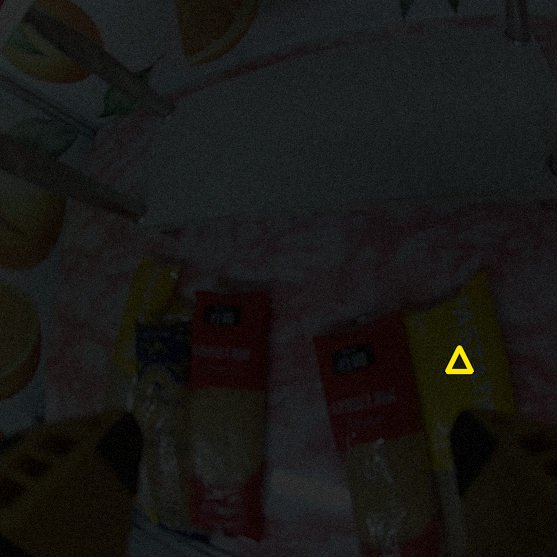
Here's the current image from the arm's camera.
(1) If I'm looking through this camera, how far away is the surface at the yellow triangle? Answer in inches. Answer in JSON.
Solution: {"result_in": 10.2}
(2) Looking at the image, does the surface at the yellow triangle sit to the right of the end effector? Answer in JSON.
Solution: {"result": true}
